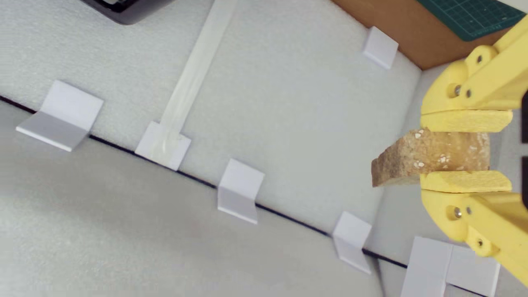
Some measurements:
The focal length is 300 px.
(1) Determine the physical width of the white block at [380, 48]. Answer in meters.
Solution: 0.08 m.
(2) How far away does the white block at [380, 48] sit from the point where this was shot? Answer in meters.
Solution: 0.68 m.
